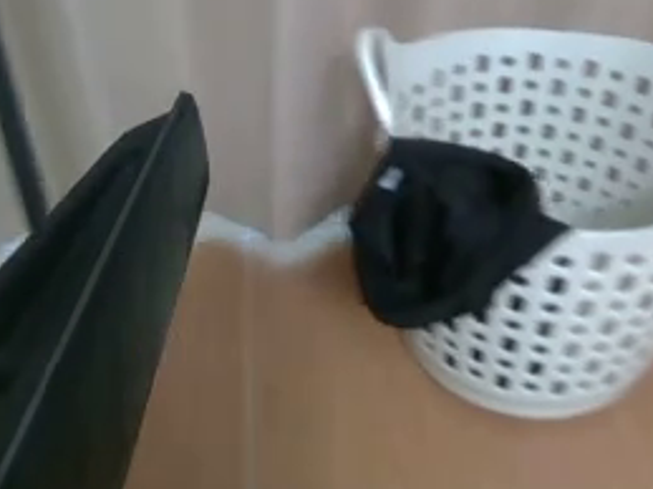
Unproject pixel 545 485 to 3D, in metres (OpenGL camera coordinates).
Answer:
(0.239, -0.260, -0.890)

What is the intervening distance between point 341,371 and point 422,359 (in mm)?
101

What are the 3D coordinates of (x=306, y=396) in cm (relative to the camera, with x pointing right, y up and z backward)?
(-1.8, -17.4, -98.2)

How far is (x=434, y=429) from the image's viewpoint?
37.21 inches

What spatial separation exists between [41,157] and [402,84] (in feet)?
1.576

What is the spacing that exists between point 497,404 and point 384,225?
30.1 cm

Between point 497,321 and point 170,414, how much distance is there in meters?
0.387

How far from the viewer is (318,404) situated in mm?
976

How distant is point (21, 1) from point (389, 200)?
46.8 centimetres

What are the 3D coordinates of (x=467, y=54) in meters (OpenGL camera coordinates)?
(0.172, 0.231, -0.972)

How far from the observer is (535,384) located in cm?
87.9

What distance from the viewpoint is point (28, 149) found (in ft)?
2.510

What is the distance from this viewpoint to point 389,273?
74.1 centimetres

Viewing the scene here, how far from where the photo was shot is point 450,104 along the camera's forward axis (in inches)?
39.51

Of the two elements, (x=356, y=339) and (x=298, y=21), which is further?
(x=356, y=339)

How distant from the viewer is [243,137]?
1.036 meters

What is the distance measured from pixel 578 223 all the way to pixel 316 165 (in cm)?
36.9

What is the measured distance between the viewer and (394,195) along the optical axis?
29.21 inches

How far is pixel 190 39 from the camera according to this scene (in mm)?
984
